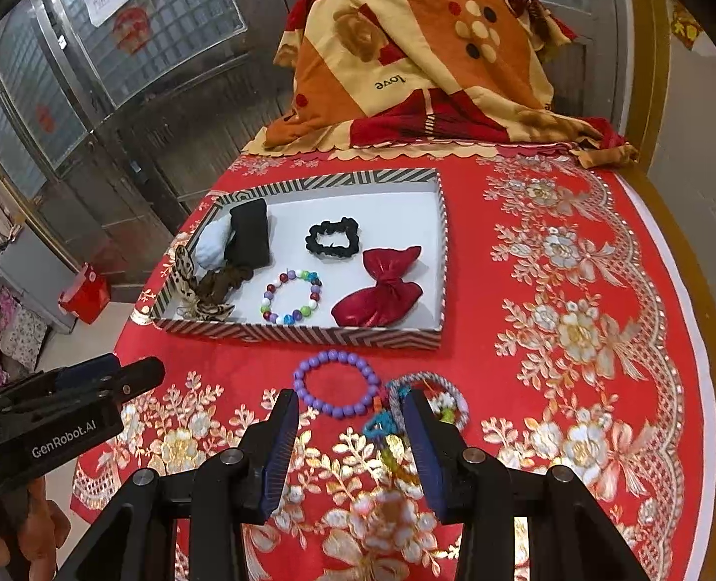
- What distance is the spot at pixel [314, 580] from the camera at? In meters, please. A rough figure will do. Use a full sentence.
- From the viewpoint of this photo, the spot at pixel [314, 580] is 0.15 m away.
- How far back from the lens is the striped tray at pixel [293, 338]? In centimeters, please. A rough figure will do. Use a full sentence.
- From the viewpoint of this photo, the striped tray at pixel [293, 338] is 27 cm away.
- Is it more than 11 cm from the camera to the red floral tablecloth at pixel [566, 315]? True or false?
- True
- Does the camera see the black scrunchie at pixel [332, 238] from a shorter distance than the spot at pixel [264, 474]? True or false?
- False
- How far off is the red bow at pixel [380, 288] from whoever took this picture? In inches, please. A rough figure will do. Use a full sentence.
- From the lens, the red bow at pixel [380, 288] is about 11 in away.
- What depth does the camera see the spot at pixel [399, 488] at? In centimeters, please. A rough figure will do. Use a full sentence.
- The estimated depth of the spot at pixel [399, 488] from the camera is 19 cm.
